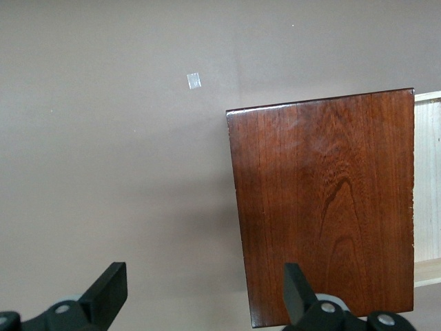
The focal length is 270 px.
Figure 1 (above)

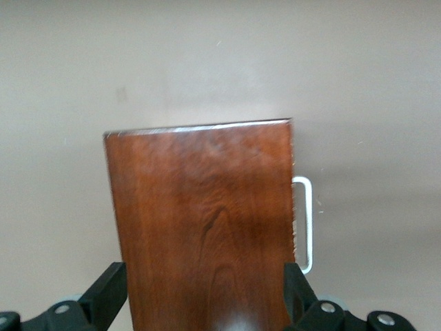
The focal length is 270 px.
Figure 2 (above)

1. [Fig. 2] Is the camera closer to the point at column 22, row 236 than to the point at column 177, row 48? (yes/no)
No.
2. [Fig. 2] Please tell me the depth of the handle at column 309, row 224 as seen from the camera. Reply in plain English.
The camera's distance to the handle at column 309, row 224 comes out to 583 millimeters.
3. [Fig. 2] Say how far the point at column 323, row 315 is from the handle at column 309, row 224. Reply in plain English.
The distance separating the point at column 323, row 315 and the handle at column 309, row 224 is roughly 512 millimeters.
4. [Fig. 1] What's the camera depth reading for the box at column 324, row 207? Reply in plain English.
In camera coordinates, the box at column 324, row 207 has a depth of 385 millimeters.
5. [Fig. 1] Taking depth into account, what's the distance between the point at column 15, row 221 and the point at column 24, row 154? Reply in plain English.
Taking depth into account, the point at column 15, row 221 and the point at column 24, row 154 are 159 millimeters apart.
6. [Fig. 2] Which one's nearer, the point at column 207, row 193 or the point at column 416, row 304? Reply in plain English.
Of the two, the point at column 207, row 193 and the point at column 416, row 304, the one nearest the camera is the point at column 207, row 193.
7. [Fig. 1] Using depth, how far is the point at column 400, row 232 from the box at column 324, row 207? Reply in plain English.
The box at column 324, row 207 lies at a distance from the point at column 400, row 232 of about 121 millimeters.
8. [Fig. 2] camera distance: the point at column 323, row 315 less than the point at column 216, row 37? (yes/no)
Yes.
